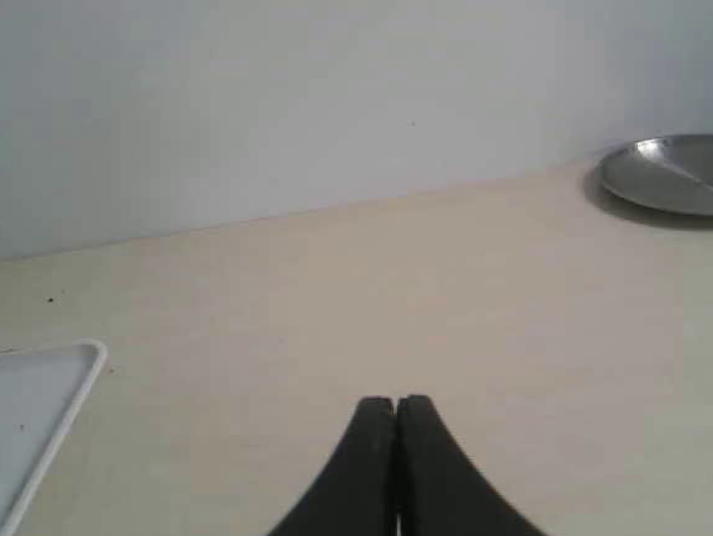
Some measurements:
What is the depth gap between the gripper fingertips and the white tray at (40, 385), along the approach direction only in cm?

29.8

How far left or right should I steer the arm to line up with the white tray at (40, 385) in cm?

left: 25.3

